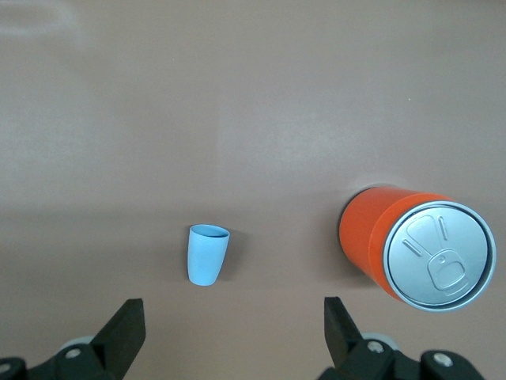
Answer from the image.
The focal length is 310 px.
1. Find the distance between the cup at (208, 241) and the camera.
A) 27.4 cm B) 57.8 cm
B) 57.8 cm
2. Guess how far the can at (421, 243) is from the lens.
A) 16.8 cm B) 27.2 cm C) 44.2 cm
C) 44.2 cm
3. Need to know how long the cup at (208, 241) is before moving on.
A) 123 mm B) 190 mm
A) 123 mm
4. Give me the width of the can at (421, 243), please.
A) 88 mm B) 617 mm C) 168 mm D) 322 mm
C) 168 mm
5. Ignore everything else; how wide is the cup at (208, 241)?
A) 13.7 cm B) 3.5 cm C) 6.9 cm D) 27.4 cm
C) 6.9 cm
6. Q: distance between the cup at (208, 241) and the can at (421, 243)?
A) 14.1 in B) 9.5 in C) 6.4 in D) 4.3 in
A) 14.1 in
